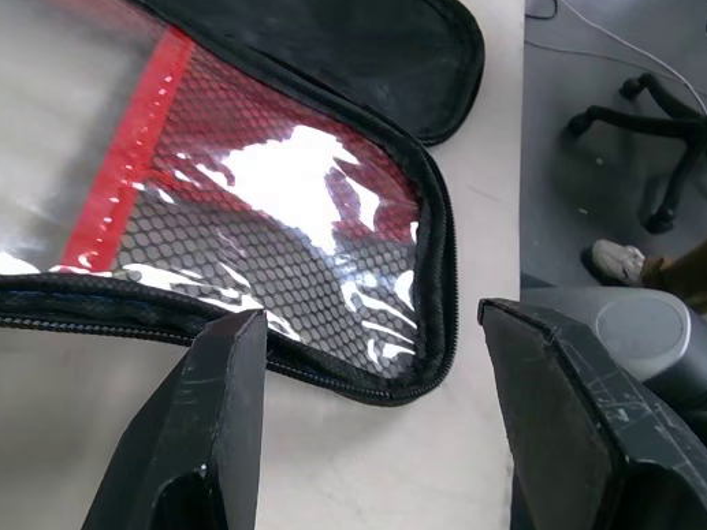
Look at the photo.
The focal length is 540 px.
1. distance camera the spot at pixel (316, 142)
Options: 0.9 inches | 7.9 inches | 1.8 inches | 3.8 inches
7.9 inches
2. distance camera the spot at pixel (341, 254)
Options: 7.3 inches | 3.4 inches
7.3 inches
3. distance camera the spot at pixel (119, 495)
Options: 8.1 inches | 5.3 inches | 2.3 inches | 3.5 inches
2.3 inches
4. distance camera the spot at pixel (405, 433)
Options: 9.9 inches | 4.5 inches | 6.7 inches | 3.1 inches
6.7 inches
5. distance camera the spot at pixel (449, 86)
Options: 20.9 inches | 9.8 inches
9.8 inches
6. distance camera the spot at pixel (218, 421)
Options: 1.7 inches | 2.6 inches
2.6 inches
